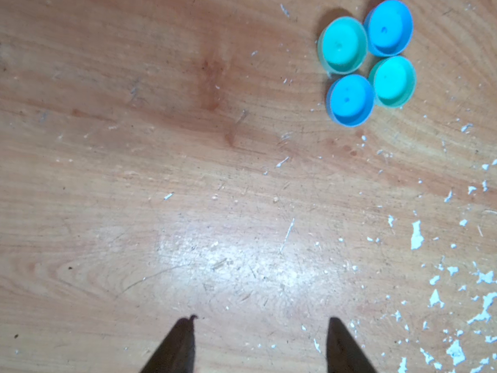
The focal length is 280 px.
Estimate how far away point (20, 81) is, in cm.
13.3
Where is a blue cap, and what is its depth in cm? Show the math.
Location: (350, 98)
Endpoints: (326, 100), (374, 100)
Span in pixels = 374 − 326 = 48 px
Actual span ≈ 2.8 cm
Depth = focal length × actual span ÷ span in pixels = 280 × 2.8 ÷ 48 = 16.3 cm
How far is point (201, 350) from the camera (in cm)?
18.2
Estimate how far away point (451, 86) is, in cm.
17.7
